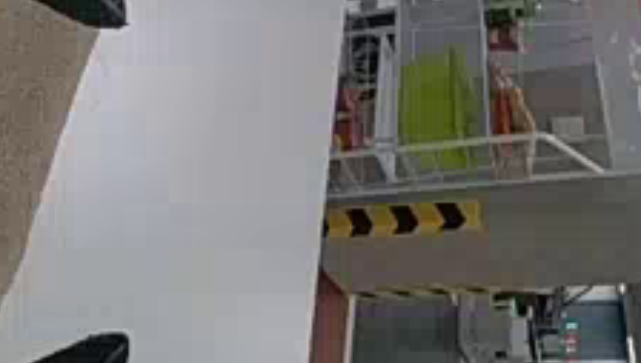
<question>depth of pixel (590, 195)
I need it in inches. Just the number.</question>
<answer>87.9</answer>
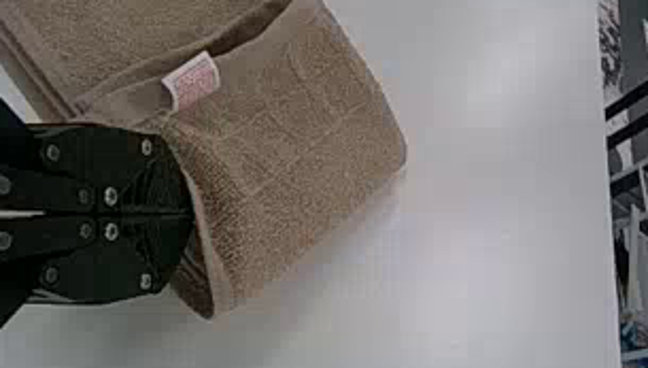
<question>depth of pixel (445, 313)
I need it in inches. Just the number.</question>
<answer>11.5</answer>
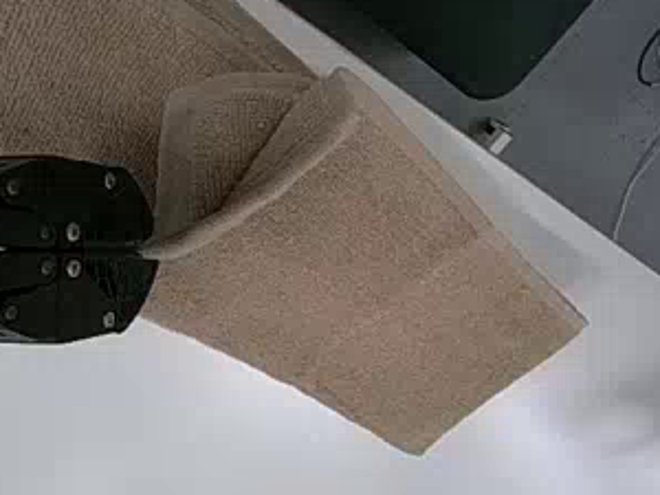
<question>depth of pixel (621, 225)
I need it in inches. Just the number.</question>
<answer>58.2</answer>
